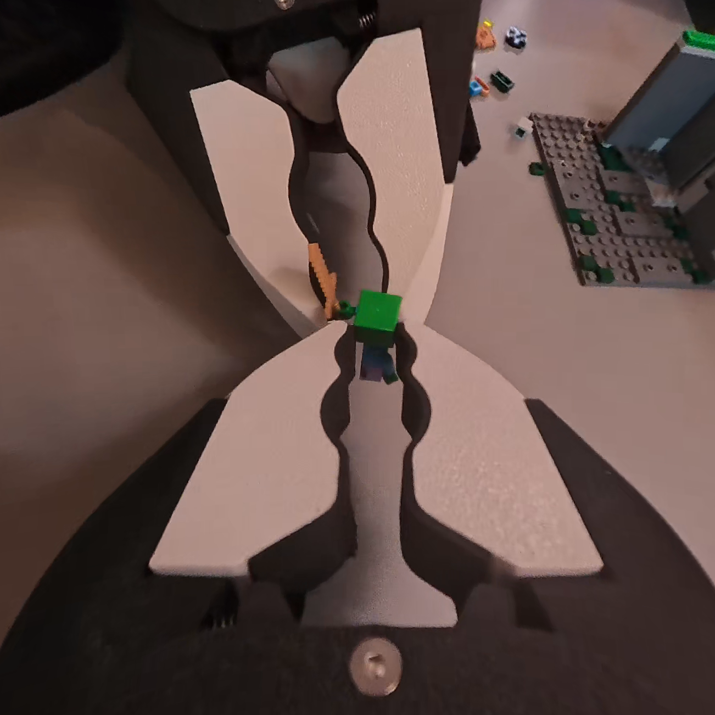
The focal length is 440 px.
depth of point 453,448 Answer: 8 cm
Would point 172,341 be more than 8 cm from the camera in this shot? Answer: yes
What distance is the minifigure near 378,312 from the camera at? Answer: 12 cm
Can you tell how far the sword near 322,278 is from the camera? Answer: 13 cm
Would you say point 404,3 sits under 30 cm away from the camera? Answer: yes
which one closer to camera, point 333,465 or point 342,355? Answer: point 333,465
I'm trying to figure out how much farther back point 351,496 is than point 249,459. Any idea? Answer: 10 cm
